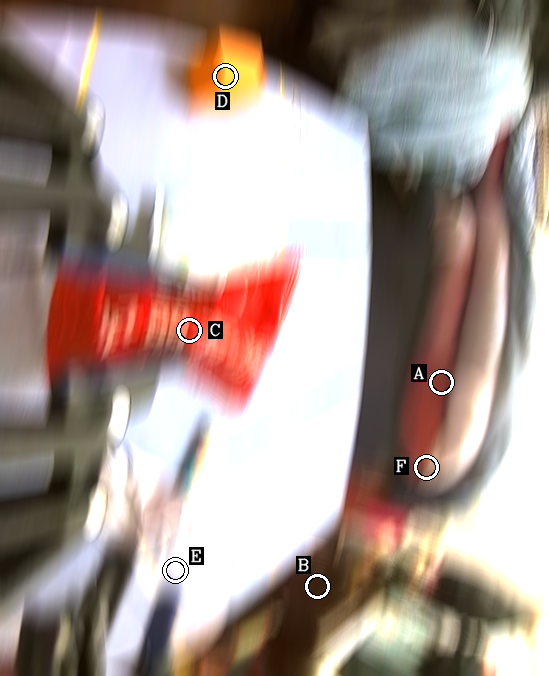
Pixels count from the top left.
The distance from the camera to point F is 44 cm.
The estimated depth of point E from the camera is 22 cm.
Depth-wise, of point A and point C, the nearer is point C.
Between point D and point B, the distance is 160 cm.
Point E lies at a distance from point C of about 25 cm.
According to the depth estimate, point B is 110 cm from the camera.
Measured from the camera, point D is 13 cm away.
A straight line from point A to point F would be 15 cm long.
